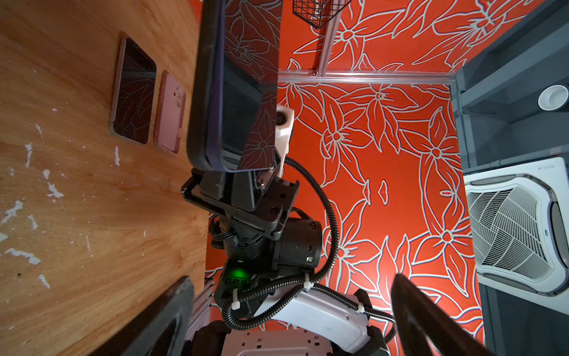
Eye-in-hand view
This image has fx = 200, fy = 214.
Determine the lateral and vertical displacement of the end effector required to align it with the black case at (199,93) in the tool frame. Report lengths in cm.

Move the gripper 4.0 cm left and 7.7 cm up.

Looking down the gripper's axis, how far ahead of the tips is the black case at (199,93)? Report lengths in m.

Approx. 0.035 m.

